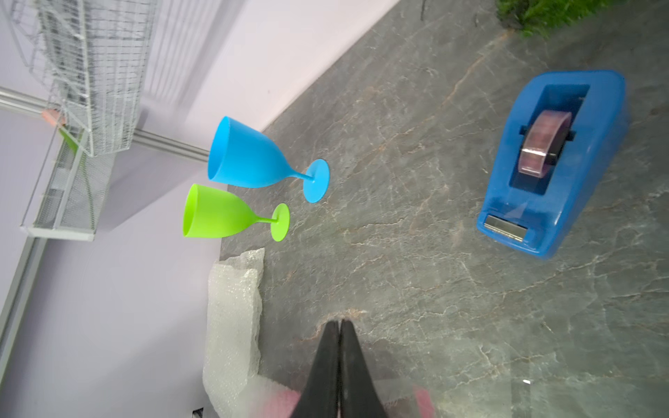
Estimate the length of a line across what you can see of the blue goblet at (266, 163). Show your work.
Actual span ≈ 18.5 cm
Endpoints: (211, 145), (328, 184)
Apparent span = √((328 - 211)² + (184 - 145)²) = 123 px
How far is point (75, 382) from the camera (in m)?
0.534
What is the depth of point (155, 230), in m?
0.694
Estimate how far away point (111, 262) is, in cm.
61.8
